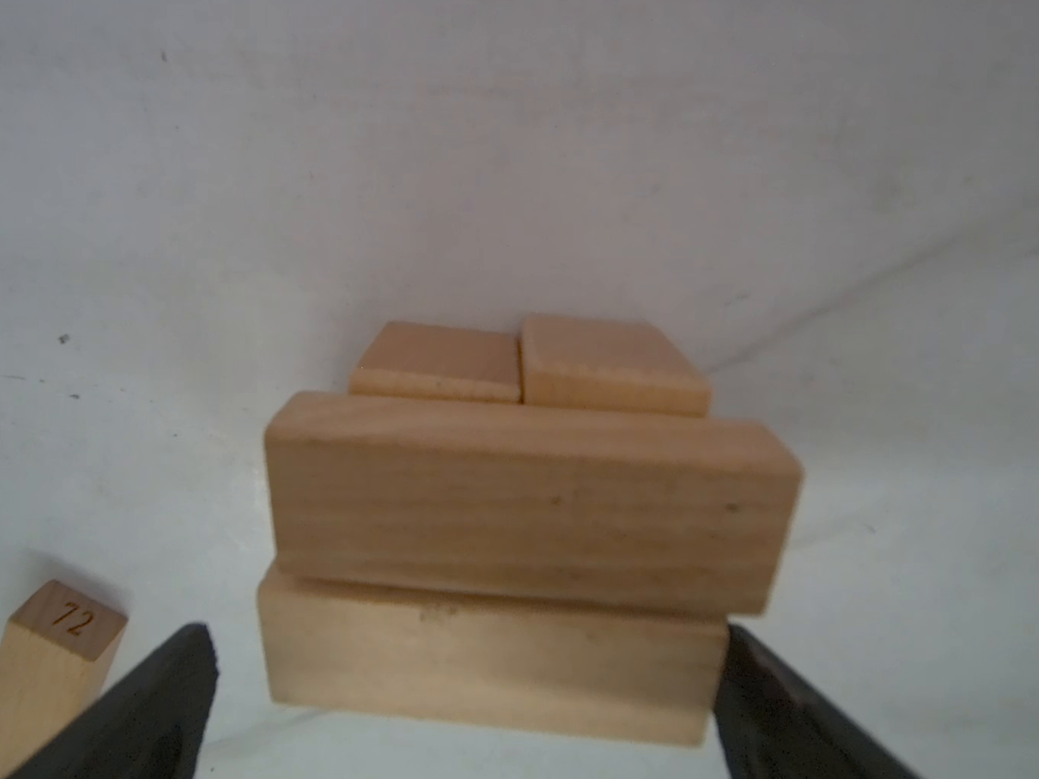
Operator: Dragging a cursor across the photo from the left edge to the right edge, which would it pass first, the plain block located at [609, 508] or the tan block located at [62, 631]?
Robot: The tan block.
Operator: With y measured upward from the image's bottom edge, which of the tan block located at [62, 631] or the plain block located at [609, 508] comes first when sorting by y descending?
Robot: The plain block.
Operator: If a grasp were aimed at the exact centre of this view, on which side of the tan block located at [62, 631] would the gripper close, left or right?
Robot: Right.
Operator: A shout from the camera bounces off each object. Which of the tan block located at [62, 631] or the slanted block located at [615, 365] sends its echo back quicker?
Robot: The slanted block.
Operator: Consider two claims. First: the plain block located at [609, 508] is farther from the lens than the tan block located at [62, 631]. Second: the tan block located at [62, 631] is farther from the lens than the plain block located at [609, 508]. Which one is wrong, the second claim or the first claim?
Robot: The first claim.
